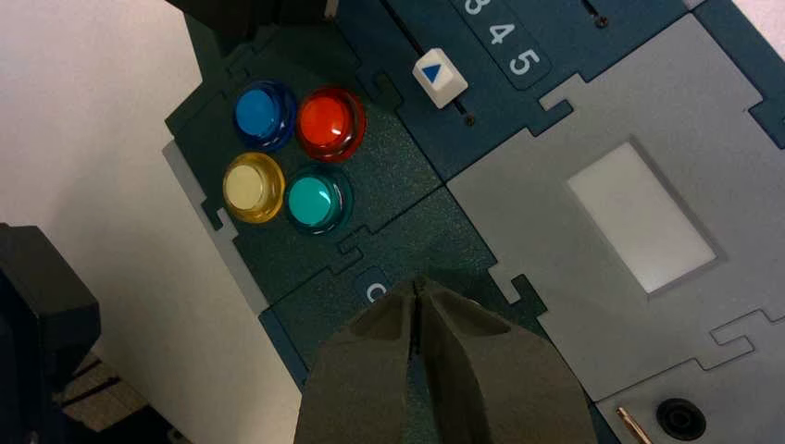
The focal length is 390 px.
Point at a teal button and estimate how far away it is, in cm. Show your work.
Location: (312, 201)
Edges: (289, 191), (331, 211)
Apparent size = sqrt((331 - 289)^2 + (211 - 191)^2) = 47 px
True size ≈ 2.1 cm
Depth = focal length * true size / apparent size = 390 * 2.1 / 47 = 17.4 cm
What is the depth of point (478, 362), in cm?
7.6
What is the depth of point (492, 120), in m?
0.152
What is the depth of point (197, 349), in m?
0.303
